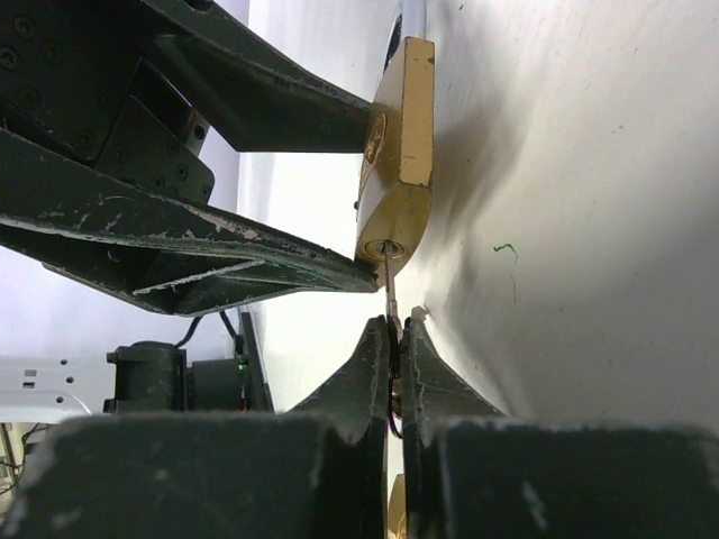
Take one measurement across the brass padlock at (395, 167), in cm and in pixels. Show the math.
Real span ≈ 6.7 cm
Opposite edges: (391, 275), (401, 42)
Apparent span = sqrt((401 - 391)^2 + (275 - 42)^2) = 233 px
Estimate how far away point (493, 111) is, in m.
0.140
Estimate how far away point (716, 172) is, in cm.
8.2
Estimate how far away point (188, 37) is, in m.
0.144
